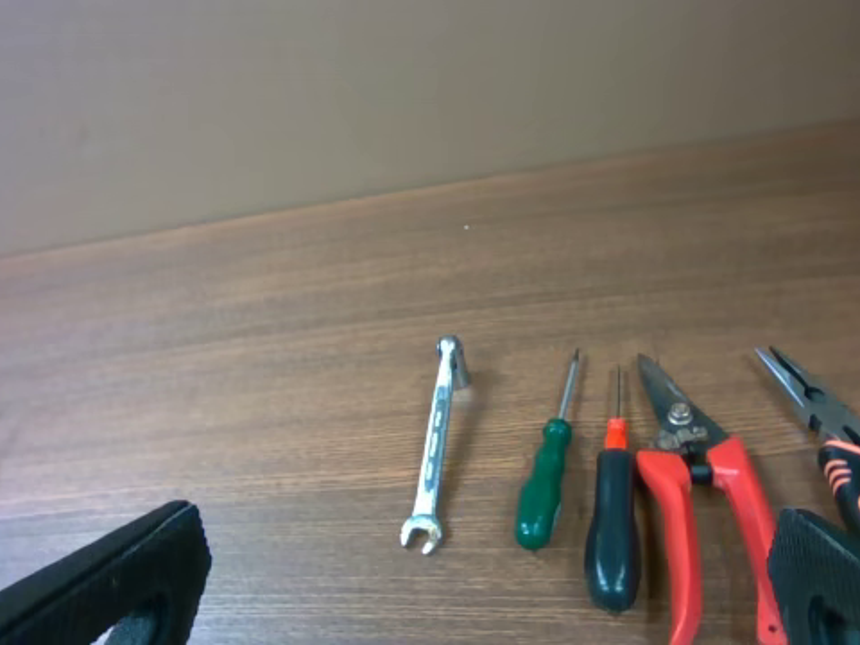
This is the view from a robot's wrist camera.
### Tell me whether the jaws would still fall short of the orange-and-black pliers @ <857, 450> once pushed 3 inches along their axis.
Yes.

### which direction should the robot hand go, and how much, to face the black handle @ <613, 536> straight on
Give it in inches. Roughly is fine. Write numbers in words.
Right by two inches, then down by four inches.

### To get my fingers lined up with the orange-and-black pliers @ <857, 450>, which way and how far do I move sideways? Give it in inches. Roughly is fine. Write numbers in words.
Right by seven inches.

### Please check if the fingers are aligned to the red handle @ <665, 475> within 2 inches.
No.

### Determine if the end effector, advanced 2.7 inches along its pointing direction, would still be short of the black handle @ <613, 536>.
Yes.

